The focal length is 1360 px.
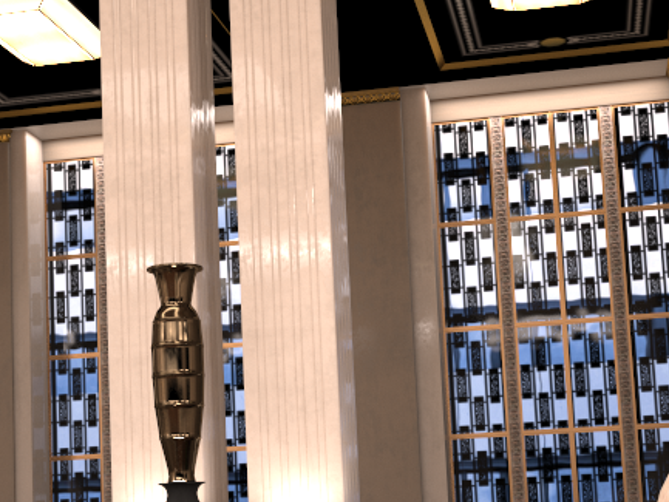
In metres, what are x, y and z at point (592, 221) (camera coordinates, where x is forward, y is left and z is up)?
(16.98, -3.19, 0.35)

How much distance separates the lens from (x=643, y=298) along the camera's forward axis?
657 inches

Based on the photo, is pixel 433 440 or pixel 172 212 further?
pixel 433 440

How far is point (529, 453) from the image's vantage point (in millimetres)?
16615

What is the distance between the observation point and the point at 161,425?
27.9ft

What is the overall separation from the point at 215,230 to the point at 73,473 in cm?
796

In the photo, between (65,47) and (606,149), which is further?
(606,149)

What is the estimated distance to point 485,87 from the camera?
56.4 feet

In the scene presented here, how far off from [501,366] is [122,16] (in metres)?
8.00

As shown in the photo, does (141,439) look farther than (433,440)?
No

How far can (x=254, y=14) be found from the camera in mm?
10364

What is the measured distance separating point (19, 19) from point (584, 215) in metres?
7.24

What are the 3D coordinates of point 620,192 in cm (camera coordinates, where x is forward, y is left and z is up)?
(1698, -353, 71)

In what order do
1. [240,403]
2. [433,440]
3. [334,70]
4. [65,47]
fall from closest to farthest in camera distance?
[334,70] → [65,47] → [433,440] → [240,403]

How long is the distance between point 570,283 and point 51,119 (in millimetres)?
6959

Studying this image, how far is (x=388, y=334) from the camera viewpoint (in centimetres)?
1653

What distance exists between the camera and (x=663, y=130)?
17022mm

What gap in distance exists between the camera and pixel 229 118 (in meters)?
18.0

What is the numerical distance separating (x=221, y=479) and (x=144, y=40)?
3.40 meters

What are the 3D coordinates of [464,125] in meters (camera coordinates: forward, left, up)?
(17.51, -1.65, 1.58)

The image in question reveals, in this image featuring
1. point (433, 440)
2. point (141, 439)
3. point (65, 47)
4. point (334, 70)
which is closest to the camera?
point (141, 439)

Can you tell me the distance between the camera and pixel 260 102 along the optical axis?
10223 millimetres

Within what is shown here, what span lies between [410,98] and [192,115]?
7081 mm
